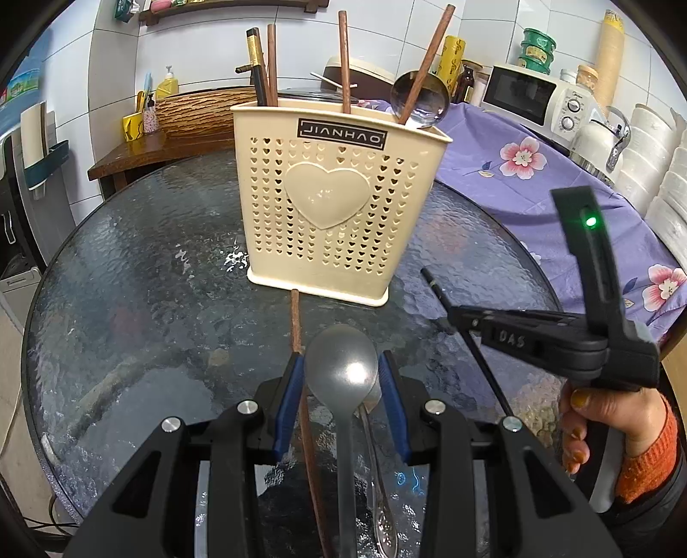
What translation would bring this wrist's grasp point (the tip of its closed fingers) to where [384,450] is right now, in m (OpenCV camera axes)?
(0.028, 0.072, 0.021)

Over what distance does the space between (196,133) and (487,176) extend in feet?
2.90

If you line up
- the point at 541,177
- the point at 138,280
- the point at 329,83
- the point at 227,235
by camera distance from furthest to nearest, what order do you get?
the point at 329,83 → the point at 541,177 → the point at 227,235 → the point at 138,280

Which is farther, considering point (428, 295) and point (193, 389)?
point (428, 295)

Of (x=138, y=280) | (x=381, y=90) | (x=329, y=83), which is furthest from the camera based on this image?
(x=381, y=90)

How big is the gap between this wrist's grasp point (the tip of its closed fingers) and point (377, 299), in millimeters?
118

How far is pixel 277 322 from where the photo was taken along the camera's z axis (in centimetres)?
21.4

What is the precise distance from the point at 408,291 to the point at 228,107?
715 millimetres

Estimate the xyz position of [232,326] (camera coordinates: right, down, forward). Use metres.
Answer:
(-0.092, 0.029, 0.204)

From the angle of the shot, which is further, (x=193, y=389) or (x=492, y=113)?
(x=492, y=113)

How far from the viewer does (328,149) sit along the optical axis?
145 millimetres

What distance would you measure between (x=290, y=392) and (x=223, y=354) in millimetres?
116

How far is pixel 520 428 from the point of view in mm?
61

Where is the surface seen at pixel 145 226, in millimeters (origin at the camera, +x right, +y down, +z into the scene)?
(-273, -88, 281)

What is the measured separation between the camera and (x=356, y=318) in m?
0.23

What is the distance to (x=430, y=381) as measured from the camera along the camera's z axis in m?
0.20

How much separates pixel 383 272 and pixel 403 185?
3.08 inches

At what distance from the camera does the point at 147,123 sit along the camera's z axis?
0.64 meters

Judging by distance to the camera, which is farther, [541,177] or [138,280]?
[541,177]

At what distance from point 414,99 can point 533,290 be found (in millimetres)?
311

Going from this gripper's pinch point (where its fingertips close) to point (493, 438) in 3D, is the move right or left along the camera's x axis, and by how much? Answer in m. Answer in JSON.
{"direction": "right", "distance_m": 0.049}

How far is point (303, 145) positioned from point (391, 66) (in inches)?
49.71

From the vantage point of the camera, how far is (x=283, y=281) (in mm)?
237

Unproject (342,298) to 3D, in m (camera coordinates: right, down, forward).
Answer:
(-0.001, 0.008, 0.239)

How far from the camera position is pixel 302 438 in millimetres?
151

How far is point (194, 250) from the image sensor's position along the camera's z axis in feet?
0.86

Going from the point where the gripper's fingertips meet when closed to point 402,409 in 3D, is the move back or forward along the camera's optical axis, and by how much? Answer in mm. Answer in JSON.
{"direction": "back", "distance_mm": 49}
